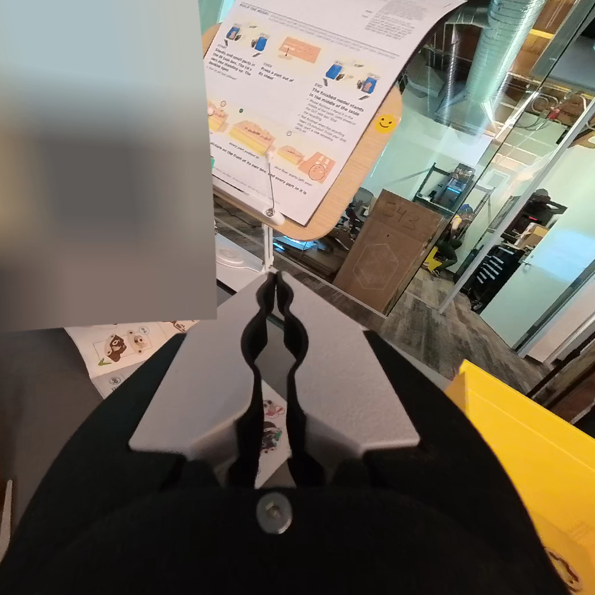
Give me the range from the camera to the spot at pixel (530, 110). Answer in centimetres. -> ~456.3 centimetres.
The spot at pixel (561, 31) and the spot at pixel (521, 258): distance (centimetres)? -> ~257.1 centimetres.
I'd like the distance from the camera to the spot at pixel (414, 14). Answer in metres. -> ~0.411 metres.
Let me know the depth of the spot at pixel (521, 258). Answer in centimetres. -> ~424.5 centimetres.
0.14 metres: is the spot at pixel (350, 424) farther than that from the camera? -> No.
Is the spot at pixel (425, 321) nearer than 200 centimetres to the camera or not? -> No.
